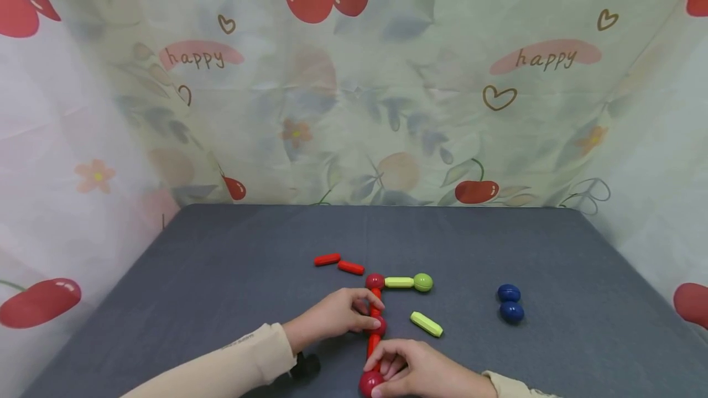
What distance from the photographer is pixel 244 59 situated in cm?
49.8

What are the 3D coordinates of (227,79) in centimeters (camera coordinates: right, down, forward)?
(-23.7, -25.0, 51.8)

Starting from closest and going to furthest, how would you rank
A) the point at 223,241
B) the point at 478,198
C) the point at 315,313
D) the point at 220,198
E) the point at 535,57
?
the point at 315,313 < the point at 535,57 < the point at 223,241 < the point at 478,198 < the point at 220,198

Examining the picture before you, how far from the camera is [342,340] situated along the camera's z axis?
1.456 feet

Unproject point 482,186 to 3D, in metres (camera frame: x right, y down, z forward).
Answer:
(0.308, -0.034, 0.651)

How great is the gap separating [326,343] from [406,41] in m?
0.580

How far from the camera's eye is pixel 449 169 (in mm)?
626

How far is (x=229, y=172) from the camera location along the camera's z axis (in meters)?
0.663

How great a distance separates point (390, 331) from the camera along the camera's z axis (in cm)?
44.7

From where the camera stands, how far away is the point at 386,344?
37.4cm

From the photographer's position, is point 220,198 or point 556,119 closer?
point 556,119

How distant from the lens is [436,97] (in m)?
0.532

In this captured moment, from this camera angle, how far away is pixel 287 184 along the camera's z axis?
70.2 cm

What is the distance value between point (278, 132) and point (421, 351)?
51.9 cm

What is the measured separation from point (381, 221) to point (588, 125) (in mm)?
462

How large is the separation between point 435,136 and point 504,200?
27.0 centimetres

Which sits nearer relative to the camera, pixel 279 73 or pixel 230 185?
pixel 279 73

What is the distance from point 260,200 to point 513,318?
0.609 m

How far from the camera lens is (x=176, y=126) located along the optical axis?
0.650m

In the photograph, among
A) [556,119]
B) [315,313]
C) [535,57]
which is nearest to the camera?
[315,313]

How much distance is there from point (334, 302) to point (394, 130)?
40.8cm

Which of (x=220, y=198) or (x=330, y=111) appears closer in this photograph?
(x=330, y=111)

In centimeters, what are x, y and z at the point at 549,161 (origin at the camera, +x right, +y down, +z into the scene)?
(42.1, -8.9, 59.0)
